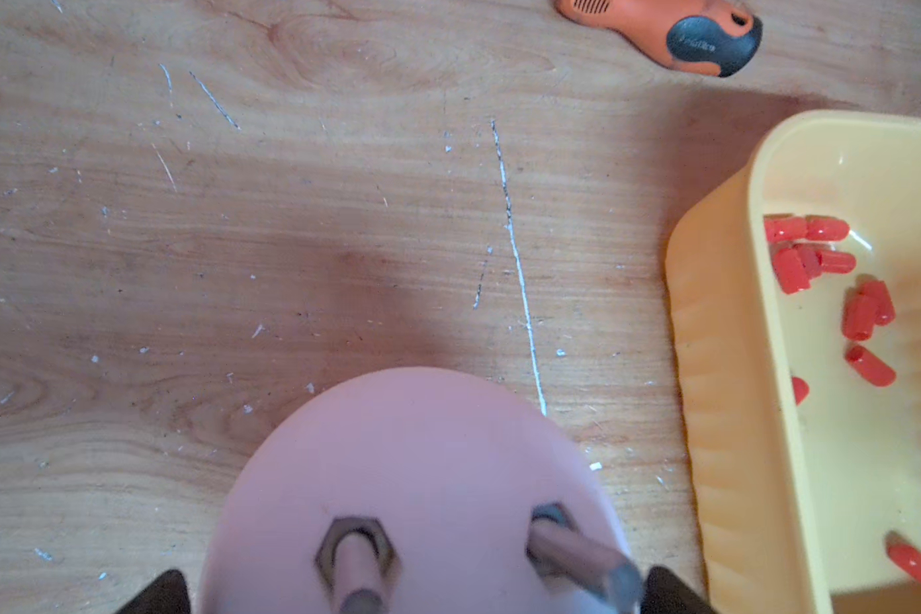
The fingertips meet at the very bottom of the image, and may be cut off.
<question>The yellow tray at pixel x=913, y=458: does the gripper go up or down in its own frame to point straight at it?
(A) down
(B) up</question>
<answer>(A) down</answer>
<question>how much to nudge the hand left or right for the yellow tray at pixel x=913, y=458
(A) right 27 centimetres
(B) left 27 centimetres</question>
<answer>(A) right 27 centimetres</answer>
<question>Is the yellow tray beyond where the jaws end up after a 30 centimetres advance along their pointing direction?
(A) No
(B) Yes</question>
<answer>(A) No</answer>
